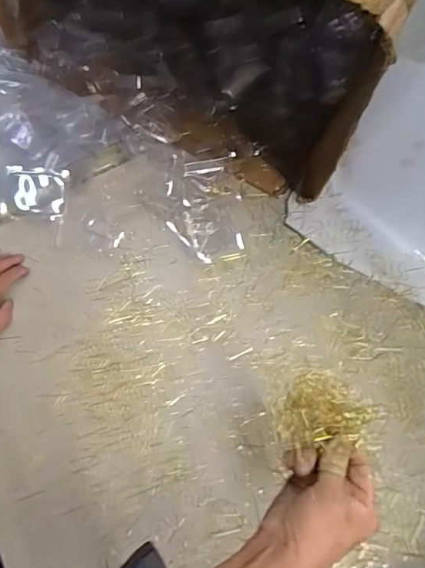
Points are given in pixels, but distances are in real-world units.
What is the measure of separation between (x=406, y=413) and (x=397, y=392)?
0.025 meters

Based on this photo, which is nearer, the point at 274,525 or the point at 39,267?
the point at 274,525

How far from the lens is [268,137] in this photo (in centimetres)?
67.5

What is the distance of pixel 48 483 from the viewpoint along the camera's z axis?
0.552 meters

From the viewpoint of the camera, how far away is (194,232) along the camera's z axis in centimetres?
65.8

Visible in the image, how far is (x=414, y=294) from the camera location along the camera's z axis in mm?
667

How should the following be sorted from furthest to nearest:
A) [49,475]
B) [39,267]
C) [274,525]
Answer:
[39,267]
[49,475]
[274,525]

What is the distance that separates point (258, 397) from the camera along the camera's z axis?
0.603 meters

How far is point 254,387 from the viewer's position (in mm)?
606

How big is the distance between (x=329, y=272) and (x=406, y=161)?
189 mm

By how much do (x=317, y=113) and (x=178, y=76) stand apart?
22.5cm

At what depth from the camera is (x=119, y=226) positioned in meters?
0.647

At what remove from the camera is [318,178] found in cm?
62.3

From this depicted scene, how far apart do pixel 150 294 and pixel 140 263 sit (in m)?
0.048

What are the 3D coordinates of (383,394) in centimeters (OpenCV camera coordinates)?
(20.8, 12.6, 61.8)

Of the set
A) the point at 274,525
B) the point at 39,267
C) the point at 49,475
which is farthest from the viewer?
the point at 39,267

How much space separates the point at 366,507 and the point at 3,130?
2.193 ft

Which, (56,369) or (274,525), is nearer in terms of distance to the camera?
(274,525)

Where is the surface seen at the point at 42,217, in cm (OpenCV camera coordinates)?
(-24.7, -10.1, 62.3)

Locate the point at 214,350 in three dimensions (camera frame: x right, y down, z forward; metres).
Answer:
(-0.003, 0.078, 0.618)

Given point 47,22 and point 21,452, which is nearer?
point 21,452

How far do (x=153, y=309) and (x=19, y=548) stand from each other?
0.303 meters

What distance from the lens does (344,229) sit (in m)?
0.689
